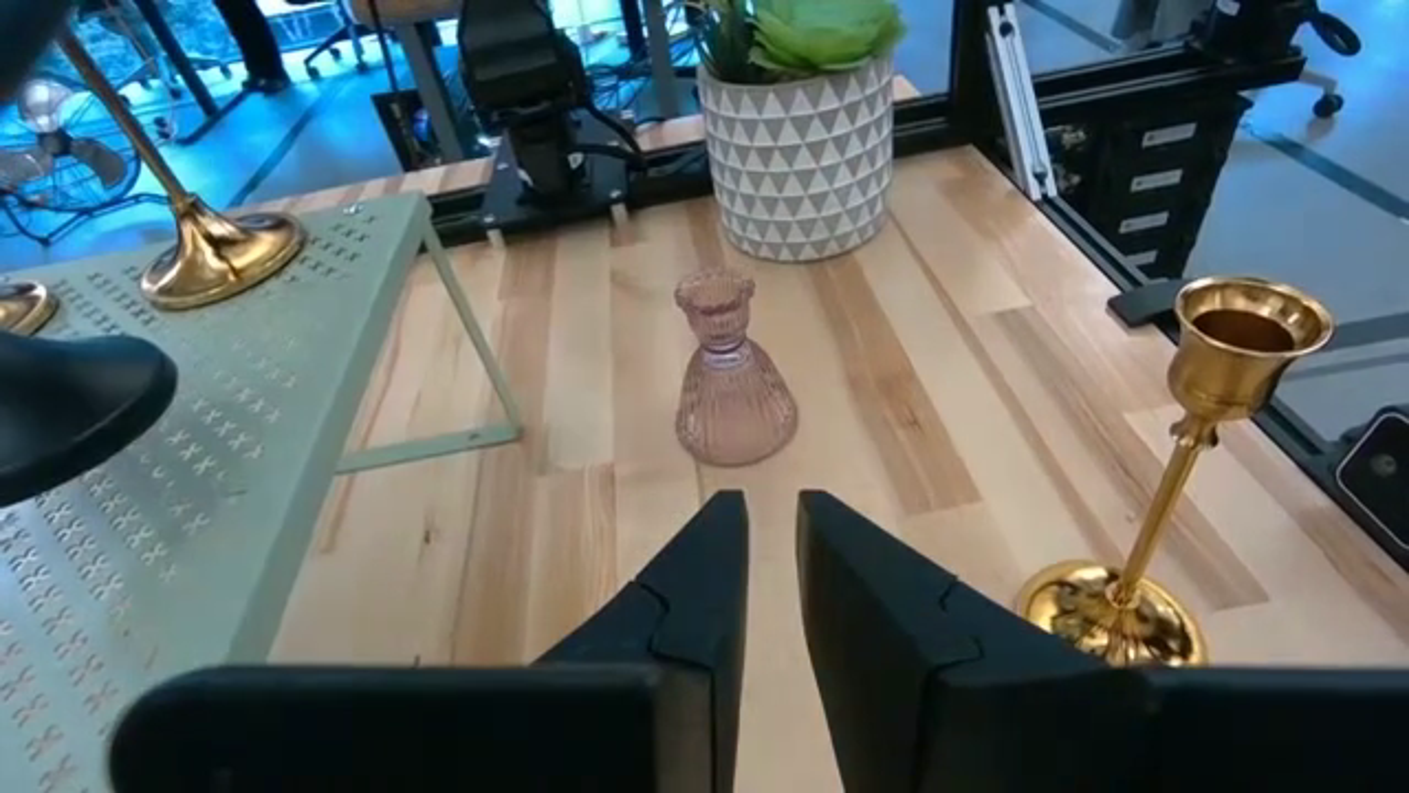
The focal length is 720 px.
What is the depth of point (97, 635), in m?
0.17
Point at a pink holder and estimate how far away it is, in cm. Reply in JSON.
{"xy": [732, 375], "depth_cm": 37.4}
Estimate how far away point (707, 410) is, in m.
0.39
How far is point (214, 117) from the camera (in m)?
3.82
